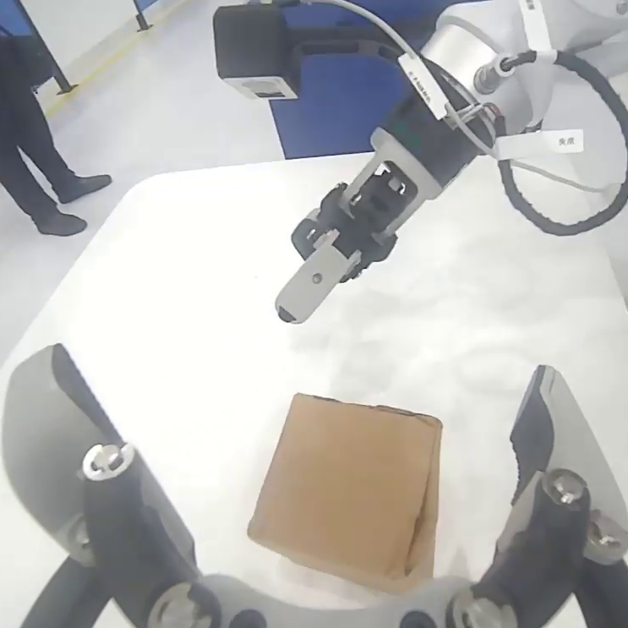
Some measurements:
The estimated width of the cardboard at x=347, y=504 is 9 cm.
